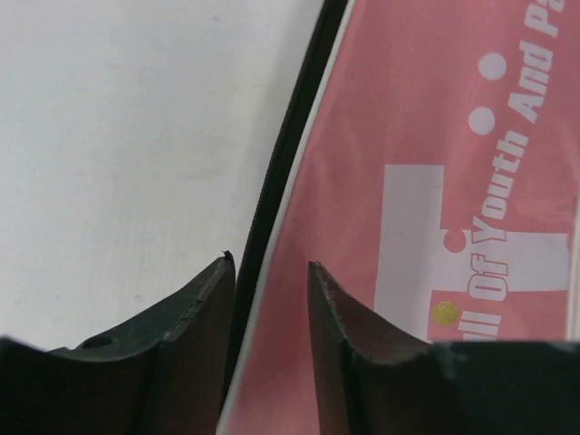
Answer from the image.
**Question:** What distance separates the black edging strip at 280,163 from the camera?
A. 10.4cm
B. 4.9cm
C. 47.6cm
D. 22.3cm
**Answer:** D

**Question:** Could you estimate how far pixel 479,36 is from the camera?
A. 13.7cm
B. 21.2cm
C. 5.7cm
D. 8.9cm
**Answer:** B

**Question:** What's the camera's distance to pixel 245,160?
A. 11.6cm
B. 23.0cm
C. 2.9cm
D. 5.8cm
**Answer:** B

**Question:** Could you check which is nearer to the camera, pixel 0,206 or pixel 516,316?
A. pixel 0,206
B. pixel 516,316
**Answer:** B

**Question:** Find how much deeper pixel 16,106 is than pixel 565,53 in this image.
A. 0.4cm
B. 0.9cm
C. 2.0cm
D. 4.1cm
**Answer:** D

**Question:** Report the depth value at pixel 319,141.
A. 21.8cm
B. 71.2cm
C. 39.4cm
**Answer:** A

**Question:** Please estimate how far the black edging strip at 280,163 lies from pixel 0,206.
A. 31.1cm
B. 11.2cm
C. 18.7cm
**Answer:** C

